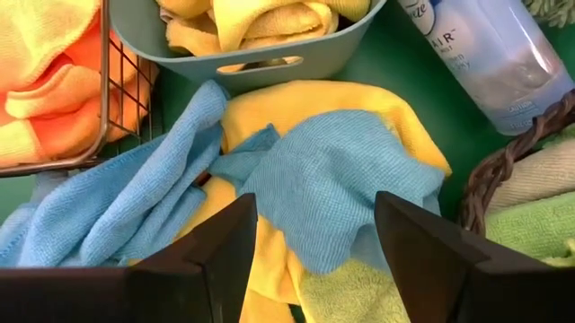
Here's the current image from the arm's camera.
If I wanted my jaws lined up with the pale blue bottle, how far would I slide sideways?
A: right 13 centimeters B: left 13 centimeters
-> A
Along the hand's own axes, what displacement gets it to the yellow towel at pixel (282, 104)? No need to be exact.
-> Left 1 centimeter, then up 1 centimeter, then forward 15 centimeters
Q: how far are the fingertips from the light blue towel at pixel (338, 160)?
A: 11 centimeters B: 7 centimeters
-> B
how far ahead along the gripper direction is the pale blue bottle
A: 8 centimeters B: 13 centimeters
-> B
